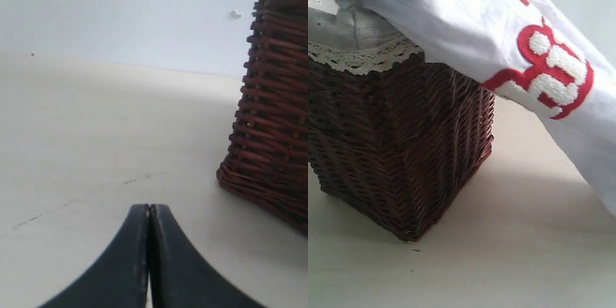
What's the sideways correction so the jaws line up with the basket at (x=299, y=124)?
120mm right
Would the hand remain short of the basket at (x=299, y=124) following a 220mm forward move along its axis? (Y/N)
N
